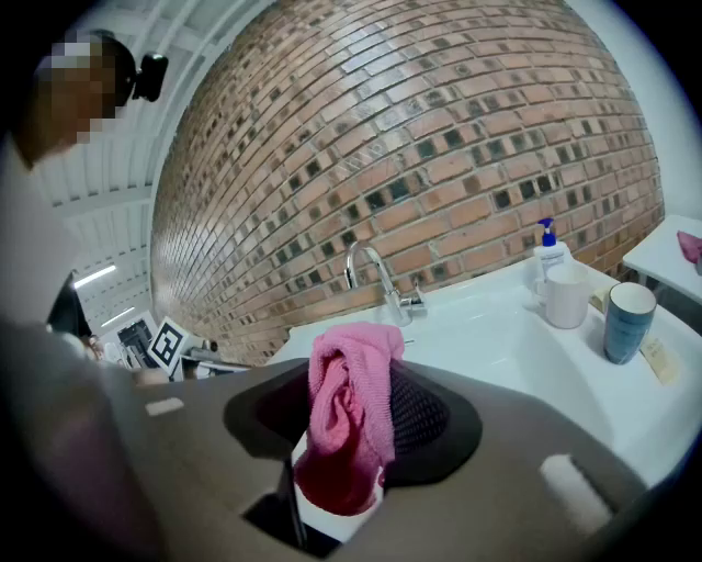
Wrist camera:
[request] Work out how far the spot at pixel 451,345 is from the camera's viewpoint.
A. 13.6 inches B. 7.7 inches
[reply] A
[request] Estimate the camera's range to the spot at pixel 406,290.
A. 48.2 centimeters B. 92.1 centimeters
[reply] A
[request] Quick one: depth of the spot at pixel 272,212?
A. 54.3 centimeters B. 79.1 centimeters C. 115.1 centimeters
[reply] A
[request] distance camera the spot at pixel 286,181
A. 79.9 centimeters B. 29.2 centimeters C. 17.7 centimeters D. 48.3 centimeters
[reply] D
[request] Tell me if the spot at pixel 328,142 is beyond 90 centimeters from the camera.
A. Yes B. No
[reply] B
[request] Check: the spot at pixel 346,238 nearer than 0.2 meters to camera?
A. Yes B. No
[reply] B
